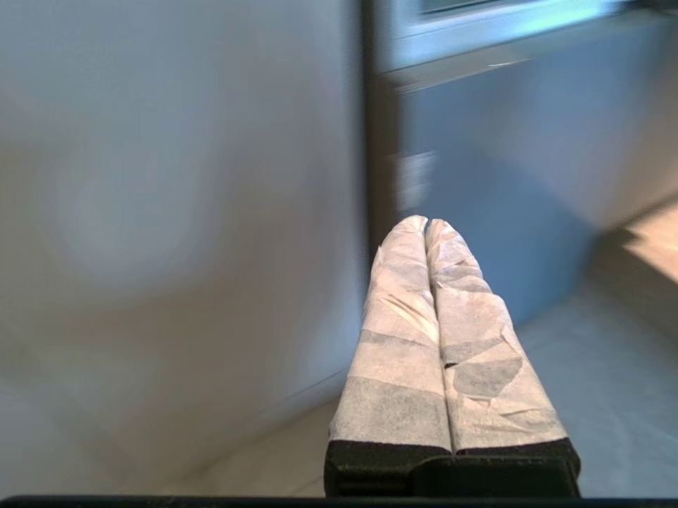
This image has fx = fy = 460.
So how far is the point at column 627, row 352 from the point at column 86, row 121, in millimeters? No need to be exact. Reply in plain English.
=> From the point at column 627, row 352 to the point at column 86, row 121 it is 1291 mm.
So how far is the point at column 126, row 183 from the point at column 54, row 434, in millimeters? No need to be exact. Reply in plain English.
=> From the point at column 126, row 183 to the point at column 54, row 434 it is 464 mm.
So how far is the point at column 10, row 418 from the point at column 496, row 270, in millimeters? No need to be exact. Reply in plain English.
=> From the point at column 10, row 418 to the point at column 496, row 270 it is 879 mm.
